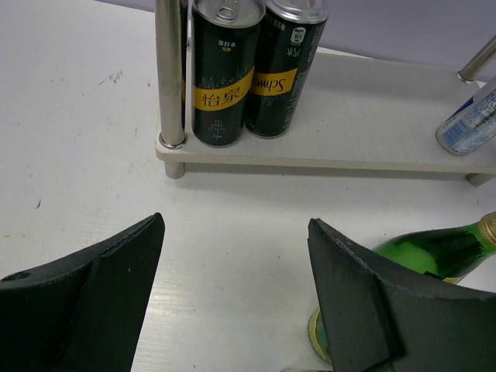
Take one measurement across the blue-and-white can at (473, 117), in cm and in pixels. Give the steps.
Actual size ≈ 5.1 cm
Opposite edges: (462, 105), (491, 137)
Size in the image = √((491 - 462)² + (137 - 105)²) = 43 px
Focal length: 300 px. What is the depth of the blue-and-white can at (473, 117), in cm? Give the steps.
Depth = focal length · actual size / size in the image = 300 · 5.1 / 43 = 35.6 cm
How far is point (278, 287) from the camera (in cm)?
33.8
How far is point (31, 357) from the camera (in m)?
0.064
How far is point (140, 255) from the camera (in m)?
0.119
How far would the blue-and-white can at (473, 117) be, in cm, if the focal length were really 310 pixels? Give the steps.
Depth = focal length · actual size / size in the image = 310 · 5.1 / 43 = 36.8 cm
